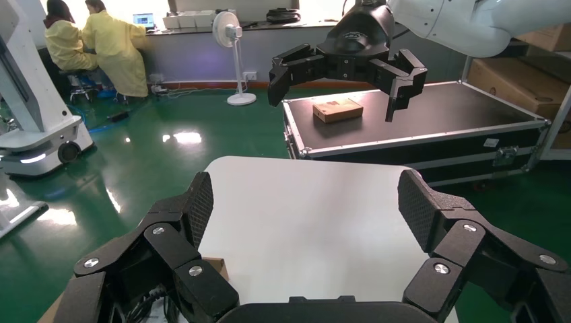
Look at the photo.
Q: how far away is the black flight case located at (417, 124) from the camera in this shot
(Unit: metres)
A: Somewhere near 1.597m.
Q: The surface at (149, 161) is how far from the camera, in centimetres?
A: 239.7cm or so.
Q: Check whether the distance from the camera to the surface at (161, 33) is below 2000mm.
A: no
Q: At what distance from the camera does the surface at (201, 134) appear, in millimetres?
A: Around 2816mm.
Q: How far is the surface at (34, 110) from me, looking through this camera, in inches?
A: 84.9in.
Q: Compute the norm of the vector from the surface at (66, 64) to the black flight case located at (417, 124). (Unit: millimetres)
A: roughly 3624mm
